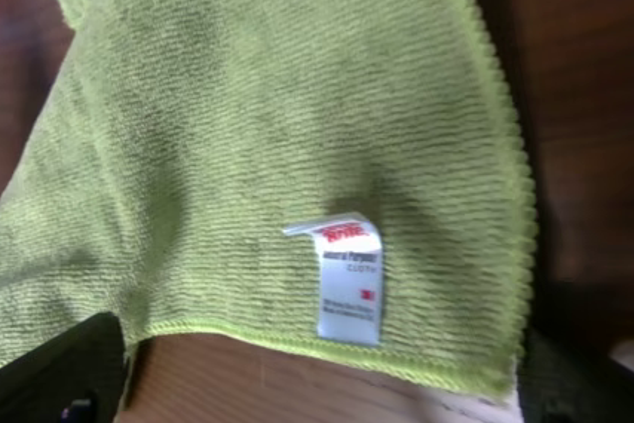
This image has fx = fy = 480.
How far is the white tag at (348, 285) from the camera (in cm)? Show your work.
True size ≈ 3.1 cm
Edge pixels: (326, 218), (369, 345)
Size in the image = √((369 - 326)² + (345 - 218)²) = 134 px
Depth = focal length × true size / size in the image = 480 × 3.1 / 134 = 11.1 cm
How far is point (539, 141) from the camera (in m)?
0.093
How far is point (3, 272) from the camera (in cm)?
19.5
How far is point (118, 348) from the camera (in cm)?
9.2
